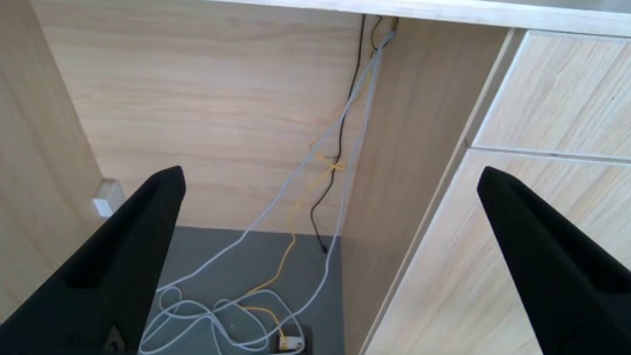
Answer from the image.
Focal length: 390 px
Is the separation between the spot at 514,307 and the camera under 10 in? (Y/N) N.
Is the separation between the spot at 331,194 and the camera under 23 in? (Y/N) N.
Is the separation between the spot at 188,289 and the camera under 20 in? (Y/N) N.
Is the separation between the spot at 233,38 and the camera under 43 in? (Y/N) Y.
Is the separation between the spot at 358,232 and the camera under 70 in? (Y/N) Y.
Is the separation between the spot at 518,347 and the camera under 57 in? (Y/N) Y.
